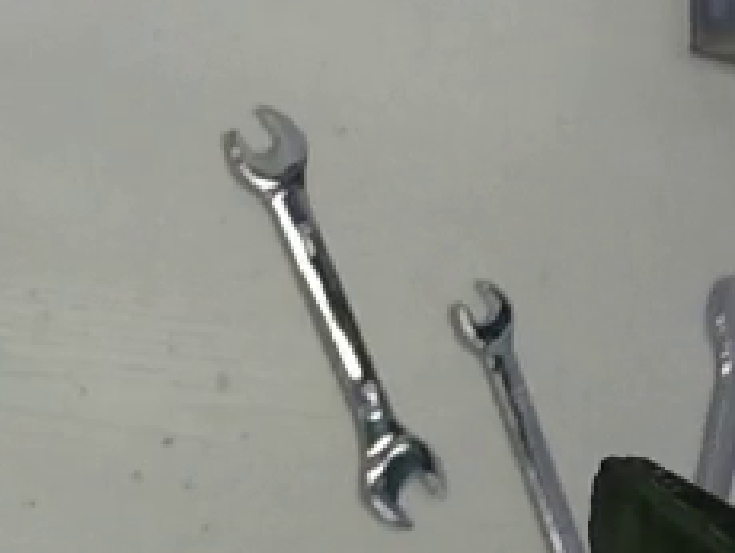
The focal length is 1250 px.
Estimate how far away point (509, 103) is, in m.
0.481
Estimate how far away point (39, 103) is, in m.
0.405
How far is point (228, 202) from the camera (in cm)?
42.7
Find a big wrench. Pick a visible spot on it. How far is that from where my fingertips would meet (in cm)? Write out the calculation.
Where the fingertips would meet: pixel (214, 484), depth ≈ 14.9 cm
Big wrench: pixel (394, 455), depth ≈ 43.8 cm
Forward = object depth - fingertip depth = 43.8 - 14.9 = 28.9 cm
Right of the fingertips ≈ 5.2 cm
Down from the fingertips ≈ 2.2 cm
Straight-line distance = √(forward² + right² + down²) = √(28.9² + 5.2² + 2.2²) = 29.4 cm
